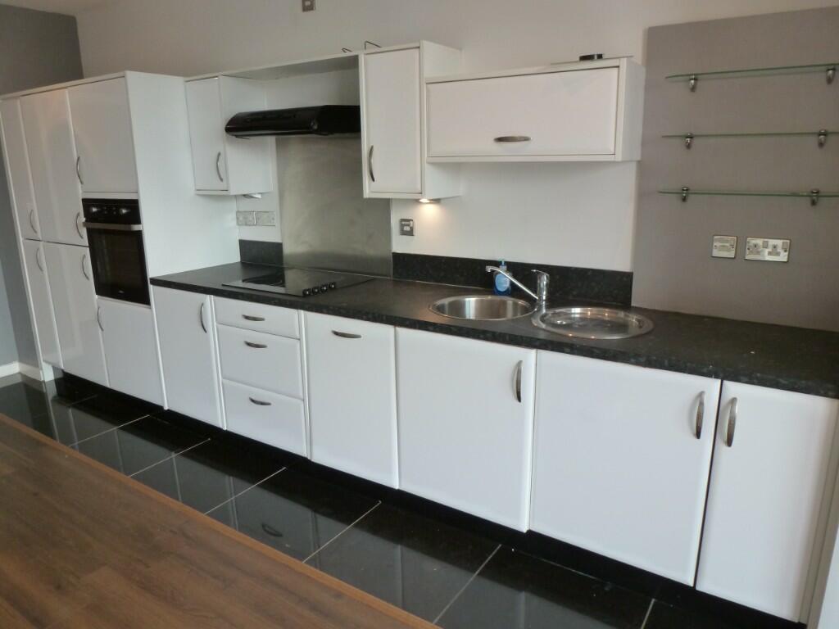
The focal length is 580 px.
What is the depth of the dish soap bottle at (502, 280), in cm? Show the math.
Edges: (501, 261), (502, 295)
Real span ≈ 15.7 cm
Span in pixels = √((502 - 501)² + (295 - 261)²) = 34 px
Distance from the camera = focal length · real span / span in pixels = 580 · 15.7 / 34 = 267.8 cm
